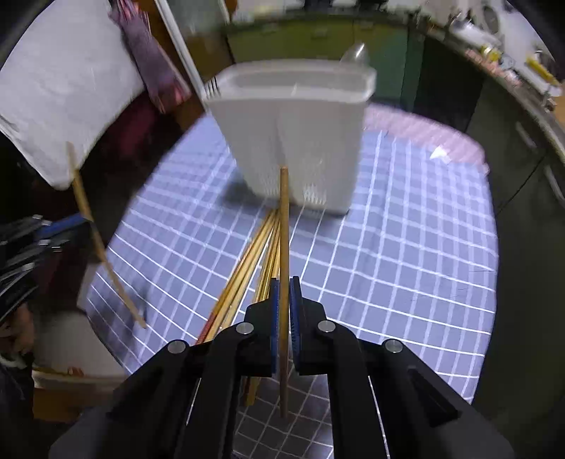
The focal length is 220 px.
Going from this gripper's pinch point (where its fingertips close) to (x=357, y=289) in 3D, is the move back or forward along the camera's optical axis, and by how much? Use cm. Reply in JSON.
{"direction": "forward", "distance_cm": 8.3}

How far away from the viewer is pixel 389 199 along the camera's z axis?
252mm

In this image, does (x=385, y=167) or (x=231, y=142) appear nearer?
(x=231, y=142)

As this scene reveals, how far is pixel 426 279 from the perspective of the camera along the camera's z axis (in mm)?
199

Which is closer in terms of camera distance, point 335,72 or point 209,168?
point 335,72

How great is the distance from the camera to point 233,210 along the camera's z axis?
28.8 cm

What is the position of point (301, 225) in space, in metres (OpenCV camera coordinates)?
(0.025, -0.009, 0.258)

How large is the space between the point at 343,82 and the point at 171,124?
1519 mm

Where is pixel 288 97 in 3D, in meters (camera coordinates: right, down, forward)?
(0.006, -0.095, 0.131)

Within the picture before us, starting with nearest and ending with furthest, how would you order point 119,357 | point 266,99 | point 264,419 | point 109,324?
point 266,99, point 264,419, point 119,357, point 109,324

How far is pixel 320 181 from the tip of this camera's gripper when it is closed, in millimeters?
125

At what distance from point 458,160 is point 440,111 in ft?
3.234

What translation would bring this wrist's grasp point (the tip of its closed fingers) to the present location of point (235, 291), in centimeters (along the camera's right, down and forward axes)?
(-5.2, 2.9, 10.5)

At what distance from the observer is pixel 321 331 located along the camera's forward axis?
0.078m

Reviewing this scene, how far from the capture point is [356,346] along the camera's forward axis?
0.067 metres

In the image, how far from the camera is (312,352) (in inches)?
2.81

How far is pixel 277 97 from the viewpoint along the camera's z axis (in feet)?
0.437

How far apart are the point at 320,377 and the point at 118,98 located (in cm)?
132.7

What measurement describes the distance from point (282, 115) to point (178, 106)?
54.23 inches

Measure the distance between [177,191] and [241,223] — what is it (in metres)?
0.145

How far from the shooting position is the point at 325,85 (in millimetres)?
161

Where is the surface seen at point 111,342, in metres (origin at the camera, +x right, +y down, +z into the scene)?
(-0.258, 0.167, 0.225)

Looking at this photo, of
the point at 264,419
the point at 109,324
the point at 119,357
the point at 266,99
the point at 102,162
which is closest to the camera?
the point at 266,99

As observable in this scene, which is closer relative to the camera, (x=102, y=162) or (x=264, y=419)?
(x=264, y=419)

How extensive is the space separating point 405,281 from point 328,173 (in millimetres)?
141

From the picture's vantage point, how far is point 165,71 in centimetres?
80.4

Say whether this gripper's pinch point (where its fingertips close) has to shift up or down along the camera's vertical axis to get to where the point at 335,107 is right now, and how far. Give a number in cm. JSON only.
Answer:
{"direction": "up", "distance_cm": 12.1}
